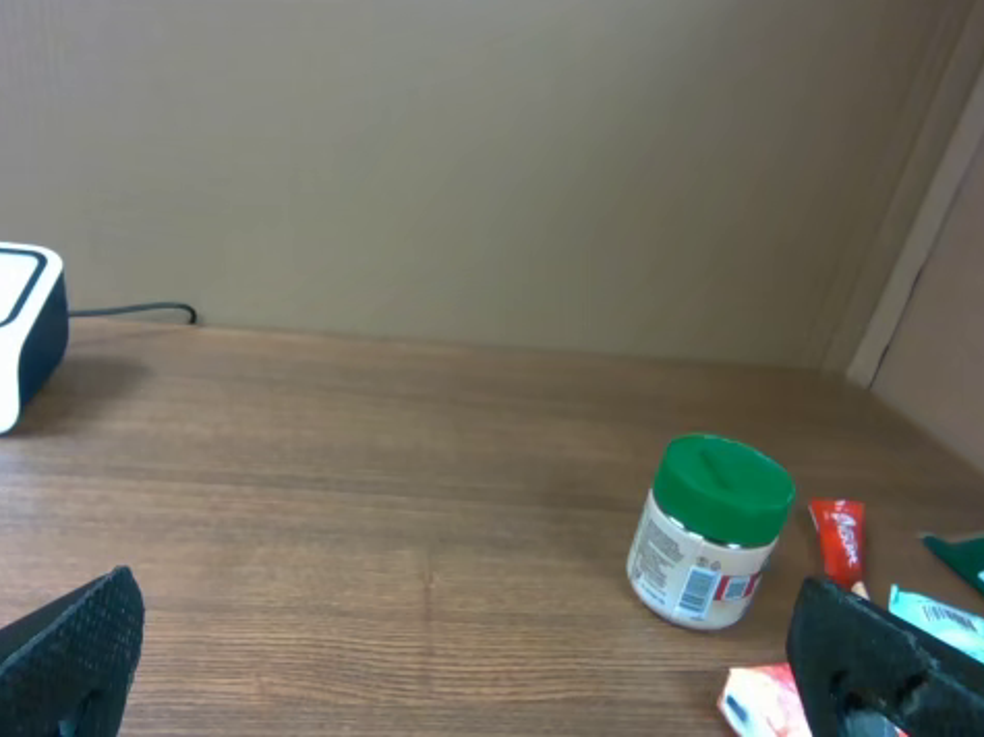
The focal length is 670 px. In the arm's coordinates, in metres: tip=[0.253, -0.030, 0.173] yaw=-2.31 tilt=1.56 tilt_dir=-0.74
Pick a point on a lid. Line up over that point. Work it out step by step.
Lid: at (724, 487)
Spot straight below the gripper: below the picture
Offset right in the picture ≈ 0.144 m
Offset up in the picture ≈ 0.206 m
Picture right, in the arm's axes = (cos(yaw), sin(yaw)) = (cos(-2.31), sin(-2.31)) = (-0.674, -0.739)
Picture up, in the arm's axes = (-sin(yaw), cos(yaw)) = (0.739, -0.674)
Move = offset right · picture right + offset up · picture up = 0.144 · (-0.674, -0.739) + 0.206 · (0.739, -0.674) = (0.055, -0.245) m
Target = tip + move = (0.253, -0.030) + (0.055, -0.245) = (0.308, -0.275) m
Distance to move = √(0.055² + (-0.245)²) = 0.251 m
Already lined up (within 0.02 m)? 0.251 ≥ 0.02, so no
